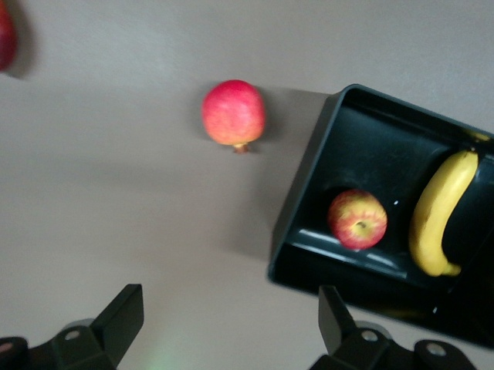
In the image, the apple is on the right.
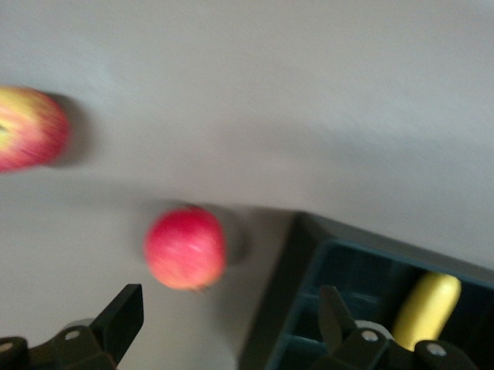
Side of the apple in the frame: left.
